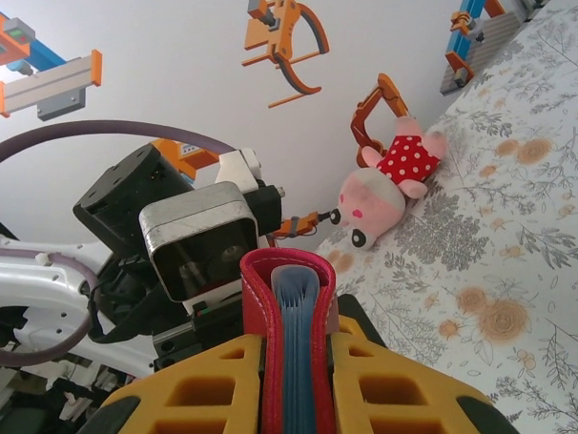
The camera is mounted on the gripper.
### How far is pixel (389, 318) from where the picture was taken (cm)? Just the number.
46.8

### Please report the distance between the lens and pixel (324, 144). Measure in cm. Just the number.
72.3

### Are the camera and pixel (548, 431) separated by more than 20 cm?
yes

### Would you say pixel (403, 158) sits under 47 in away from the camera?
yes

